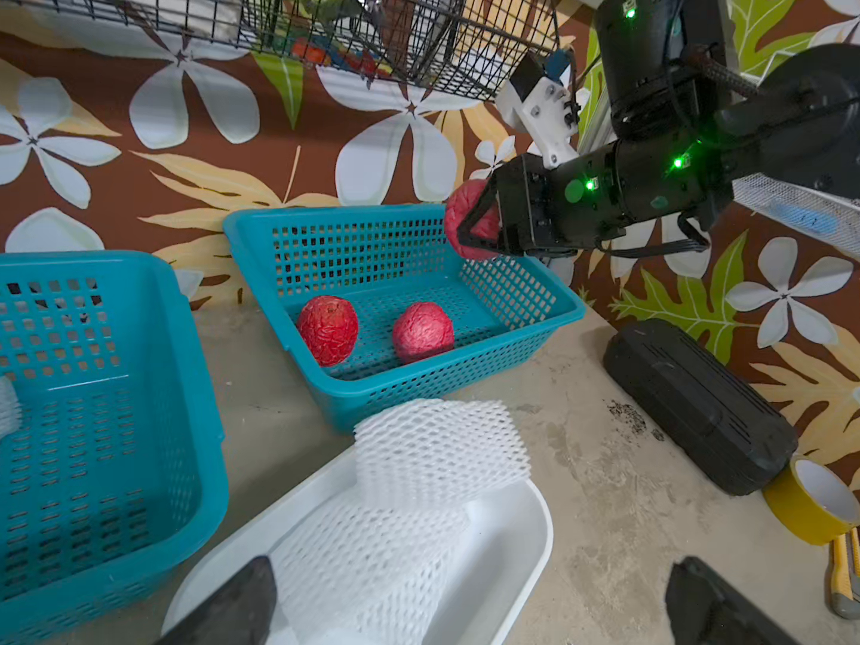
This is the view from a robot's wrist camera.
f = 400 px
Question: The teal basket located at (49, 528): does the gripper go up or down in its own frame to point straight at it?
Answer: down

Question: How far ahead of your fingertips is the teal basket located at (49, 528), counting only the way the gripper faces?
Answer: roughly 13.2 centimeters

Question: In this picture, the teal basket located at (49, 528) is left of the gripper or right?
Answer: left

